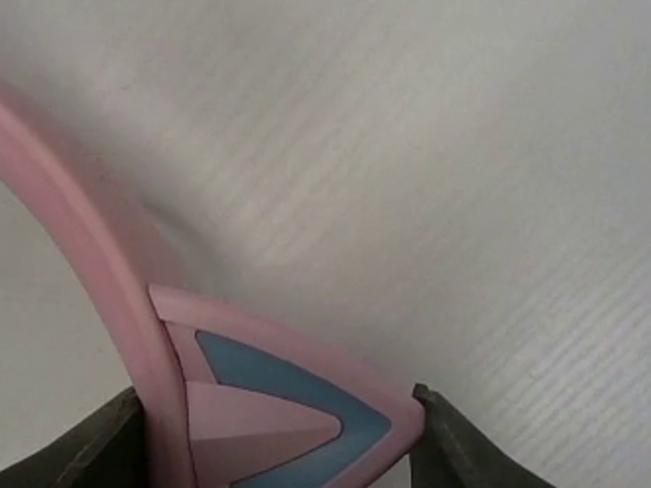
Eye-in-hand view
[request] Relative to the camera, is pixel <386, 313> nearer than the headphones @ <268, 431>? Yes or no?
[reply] no
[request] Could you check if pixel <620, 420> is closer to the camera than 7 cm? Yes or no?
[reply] no
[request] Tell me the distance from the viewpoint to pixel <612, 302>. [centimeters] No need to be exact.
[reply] approximately 18 cm
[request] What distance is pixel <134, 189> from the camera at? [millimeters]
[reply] approximately 186 mm
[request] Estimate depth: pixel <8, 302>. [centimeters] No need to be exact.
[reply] approximately 19 cm
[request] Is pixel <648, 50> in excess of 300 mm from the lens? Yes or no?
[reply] no
